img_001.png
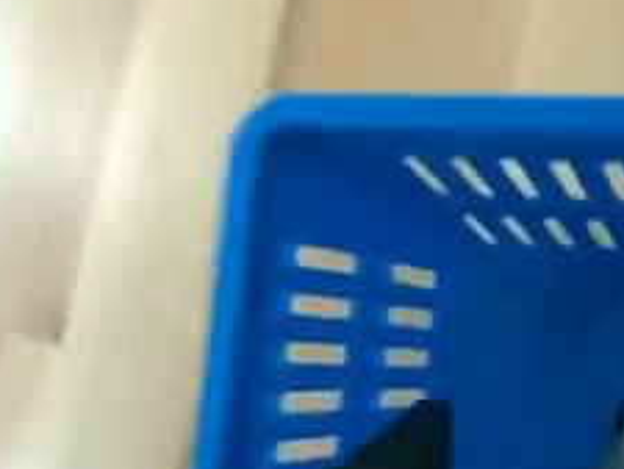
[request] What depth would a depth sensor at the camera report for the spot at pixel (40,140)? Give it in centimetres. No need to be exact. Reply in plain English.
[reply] Relative to the camera, the spot at pixel (40,140) sits at a depth of 23 cm.
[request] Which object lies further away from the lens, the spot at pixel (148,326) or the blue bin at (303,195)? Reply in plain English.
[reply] Of the spot at pixel (148,326) and the blue bin at (303,195), the camera is farther from the spot at pixel (148,326).
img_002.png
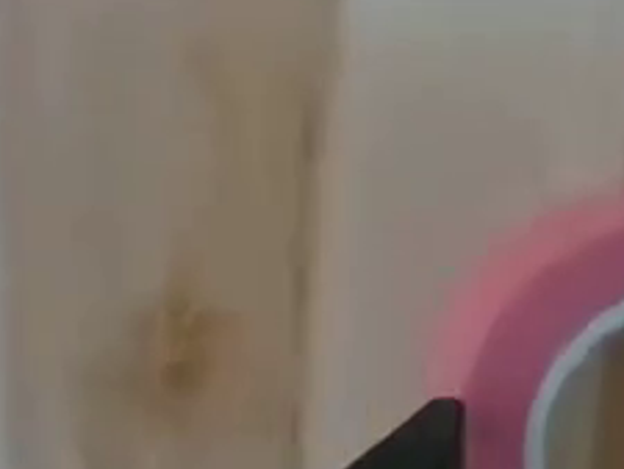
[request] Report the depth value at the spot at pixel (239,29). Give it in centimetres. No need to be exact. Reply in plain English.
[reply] The distance between the lens and the spot at pixel (239,29) is 13 cm.
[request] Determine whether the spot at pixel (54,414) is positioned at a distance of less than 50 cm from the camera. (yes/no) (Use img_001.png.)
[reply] Yes
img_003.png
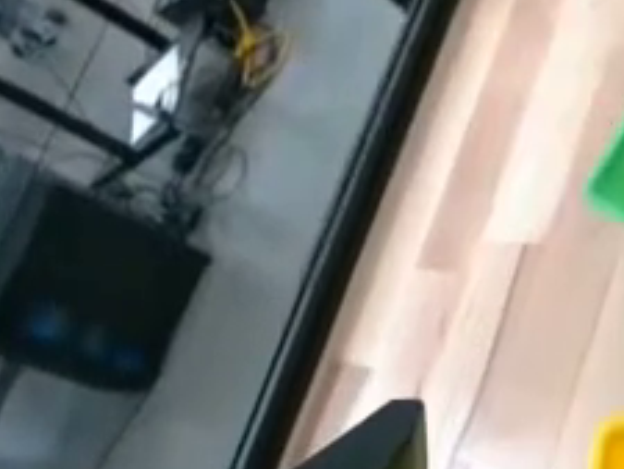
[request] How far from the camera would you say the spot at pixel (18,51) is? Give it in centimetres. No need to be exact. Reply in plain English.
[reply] From where the picture was taken, the spot at pixel (18,51) is about 394 cm away.
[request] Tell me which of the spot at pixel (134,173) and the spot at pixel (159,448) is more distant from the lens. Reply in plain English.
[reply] Between the spot at pixel (159,448) and the spot at pixel (134,173), the one that lies farther from the camera is the spot at pixel (134,173).
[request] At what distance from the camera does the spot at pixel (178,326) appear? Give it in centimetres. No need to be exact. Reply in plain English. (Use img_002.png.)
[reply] Along the camera's viewing axis, the spot at pixel (178,326) is 14 cm out.
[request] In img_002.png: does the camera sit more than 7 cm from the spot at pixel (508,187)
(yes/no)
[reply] Yes
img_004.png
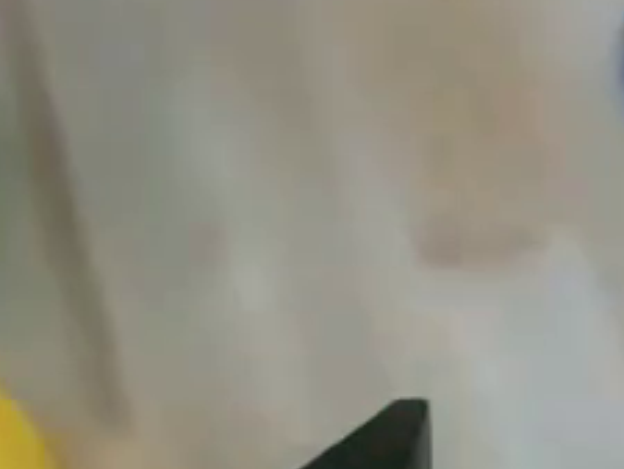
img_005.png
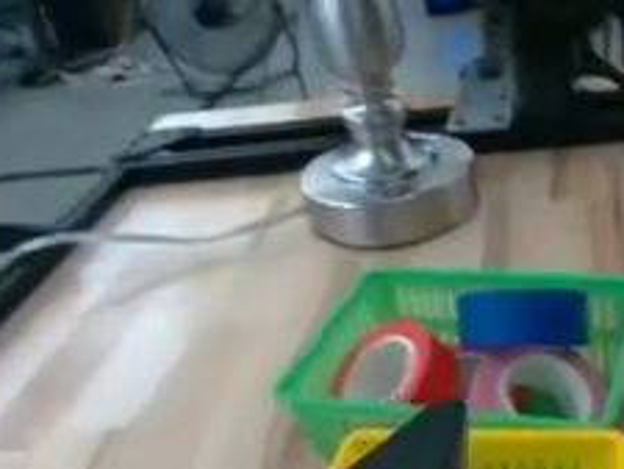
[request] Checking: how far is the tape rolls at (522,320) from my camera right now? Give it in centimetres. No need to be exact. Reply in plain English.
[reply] Along the camera's viewing axis, the tape rolls at (522,320) are 39 cm out.
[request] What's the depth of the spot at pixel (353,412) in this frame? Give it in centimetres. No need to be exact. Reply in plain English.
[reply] Seen from the camera, the spot at pixel (353,412) lies at a depth of 38 cm.
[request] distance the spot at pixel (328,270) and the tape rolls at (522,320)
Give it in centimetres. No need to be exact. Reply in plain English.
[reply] Going straight from the spot at pixel (328,270) to the tape rolls at (522,320) covers 24 cm.
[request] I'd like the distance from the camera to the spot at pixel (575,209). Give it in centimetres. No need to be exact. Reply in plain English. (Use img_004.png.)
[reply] Measured from the camera, the spot at pixel (575,209) is 25 cm away.
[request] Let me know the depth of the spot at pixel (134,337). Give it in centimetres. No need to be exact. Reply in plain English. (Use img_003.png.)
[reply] The spot at pixel (134,337) lies at roughly 256 cm from the camera.
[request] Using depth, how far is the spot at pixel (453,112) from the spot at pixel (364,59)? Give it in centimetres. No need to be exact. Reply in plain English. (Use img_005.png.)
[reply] From the spot at pixel (453,112) to the spot at pixel (364,59) it is 17 cm.
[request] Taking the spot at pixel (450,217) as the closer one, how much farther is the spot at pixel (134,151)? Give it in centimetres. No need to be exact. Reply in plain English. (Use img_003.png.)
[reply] Depth-wise, the spot at pixel (134,151) exceeds the spot at pixel (450,217) by 249 cm.
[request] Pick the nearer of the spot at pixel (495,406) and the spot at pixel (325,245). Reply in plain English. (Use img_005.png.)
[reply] Between the spot at pixel (495,406) and the spot at pixel (325,245), the one that comes first in depth is the spot at pixel (495,406).
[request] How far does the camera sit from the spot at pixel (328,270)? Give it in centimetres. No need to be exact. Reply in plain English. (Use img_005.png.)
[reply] From the lens, the spot at pixel (328,270) is about 61 cm away.
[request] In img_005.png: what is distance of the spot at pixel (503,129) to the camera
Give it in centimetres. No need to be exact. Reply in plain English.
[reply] The estimated depth of the spot at pixel (503,129) from the camera is 71 cm.
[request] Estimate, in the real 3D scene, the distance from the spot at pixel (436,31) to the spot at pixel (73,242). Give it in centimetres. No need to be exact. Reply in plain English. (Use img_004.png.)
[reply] As the crow flies, the spot at pixel (436,31) to the spot at pixel (73,242) is 12 cm.
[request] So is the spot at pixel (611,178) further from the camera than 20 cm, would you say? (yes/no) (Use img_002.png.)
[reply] No
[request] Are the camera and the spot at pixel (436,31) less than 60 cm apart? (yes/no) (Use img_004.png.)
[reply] Yes
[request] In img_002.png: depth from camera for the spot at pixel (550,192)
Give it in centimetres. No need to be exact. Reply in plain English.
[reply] The spot at pixel (550,192) is at a depth of 14 cm.
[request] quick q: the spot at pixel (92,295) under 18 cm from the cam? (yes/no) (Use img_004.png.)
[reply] No
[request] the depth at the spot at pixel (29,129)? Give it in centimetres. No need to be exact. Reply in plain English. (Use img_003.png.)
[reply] Judging by eye, the spot at pixel (29,129) is 309 cm from the camera.
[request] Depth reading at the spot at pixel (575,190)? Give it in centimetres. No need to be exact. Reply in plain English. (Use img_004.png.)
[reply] The camera is separated from the spot at pixel (575,190) by 25 cm.
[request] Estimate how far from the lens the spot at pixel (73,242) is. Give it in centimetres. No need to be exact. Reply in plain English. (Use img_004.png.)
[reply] The range from the camera to the spot at pixel (73,242) is 28 cm.
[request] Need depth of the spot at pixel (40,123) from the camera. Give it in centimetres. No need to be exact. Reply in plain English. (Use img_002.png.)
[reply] Along the camera's viewing axis, the spot at pixel (40,123) is 13 cm out.
